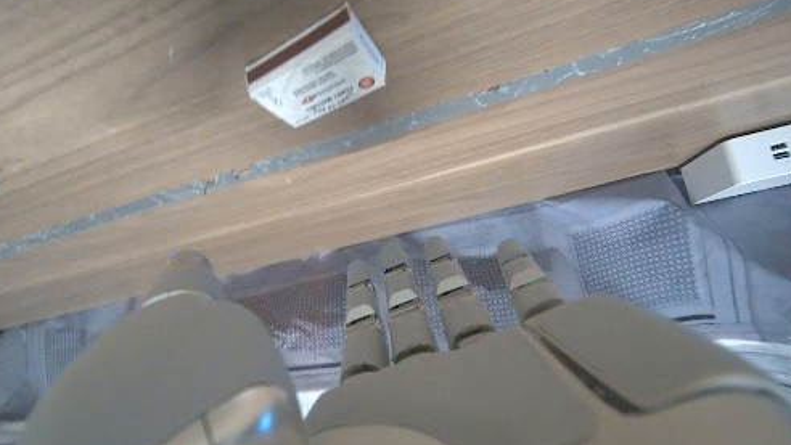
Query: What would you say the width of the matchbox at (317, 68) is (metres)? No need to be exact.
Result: Approximately 0.04 m.
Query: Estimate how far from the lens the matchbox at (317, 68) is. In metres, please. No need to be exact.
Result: Approximately 0.15 m.
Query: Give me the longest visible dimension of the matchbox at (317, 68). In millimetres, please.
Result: Approximately 57 mm.
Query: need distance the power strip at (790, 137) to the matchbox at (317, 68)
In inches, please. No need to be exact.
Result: Approximately 19 in.
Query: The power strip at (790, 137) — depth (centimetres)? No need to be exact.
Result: Approximately 34 cm.
